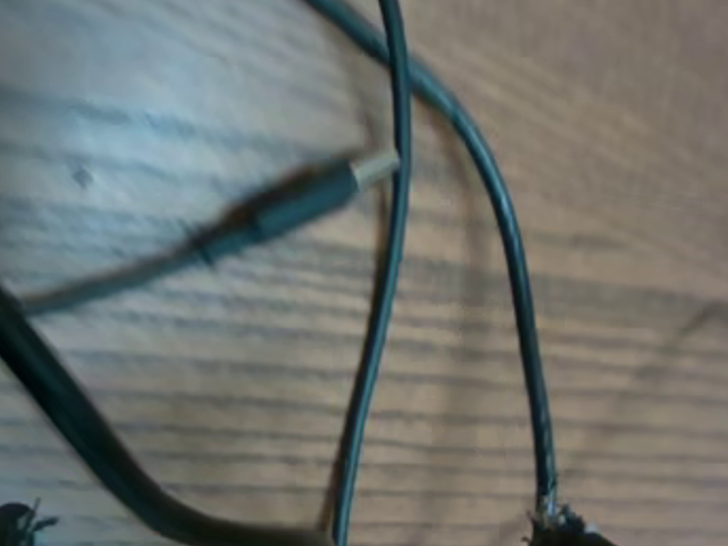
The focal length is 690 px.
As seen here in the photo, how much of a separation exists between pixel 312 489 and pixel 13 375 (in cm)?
8.0

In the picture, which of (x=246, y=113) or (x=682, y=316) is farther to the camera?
(x=682, y=316)

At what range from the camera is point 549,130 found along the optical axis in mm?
203

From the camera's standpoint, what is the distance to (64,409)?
14.3cm

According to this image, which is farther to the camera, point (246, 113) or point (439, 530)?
point (439, 530)

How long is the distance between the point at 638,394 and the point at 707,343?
3.6cm

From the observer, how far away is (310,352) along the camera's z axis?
172 millimetres

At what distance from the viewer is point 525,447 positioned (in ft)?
0.697

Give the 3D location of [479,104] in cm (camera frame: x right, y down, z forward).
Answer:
(3.0, -4.5, 18.9)

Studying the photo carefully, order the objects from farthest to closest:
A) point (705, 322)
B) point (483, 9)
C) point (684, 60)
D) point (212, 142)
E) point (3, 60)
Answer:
1. point (705, 322)
2. point (684, 60)
3. point (483, 9)
4. point (212, 142)
5. point (3, 60)

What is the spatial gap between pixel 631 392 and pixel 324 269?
0.123 m

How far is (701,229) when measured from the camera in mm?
241

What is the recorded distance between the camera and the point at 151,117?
14.6 centimetres

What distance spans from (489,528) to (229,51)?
0.155m

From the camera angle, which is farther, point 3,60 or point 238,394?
point 238,394

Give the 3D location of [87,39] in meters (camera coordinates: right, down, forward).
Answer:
(-0.057, -0.048, 0.138)

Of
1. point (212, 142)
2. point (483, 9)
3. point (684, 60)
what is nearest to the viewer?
point (212, 142)

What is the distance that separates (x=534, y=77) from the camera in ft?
0.648

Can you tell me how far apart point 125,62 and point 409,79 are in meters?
0.070

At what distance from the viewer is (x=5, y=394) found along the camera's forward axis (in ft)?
0.447

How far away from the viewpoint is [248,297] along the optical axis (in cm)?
16.2

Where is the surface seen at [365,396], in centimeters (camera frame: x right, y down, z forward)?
(0.0, 3.2, 17.9)

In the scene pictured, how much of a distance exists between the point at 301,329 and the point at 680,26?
154mm
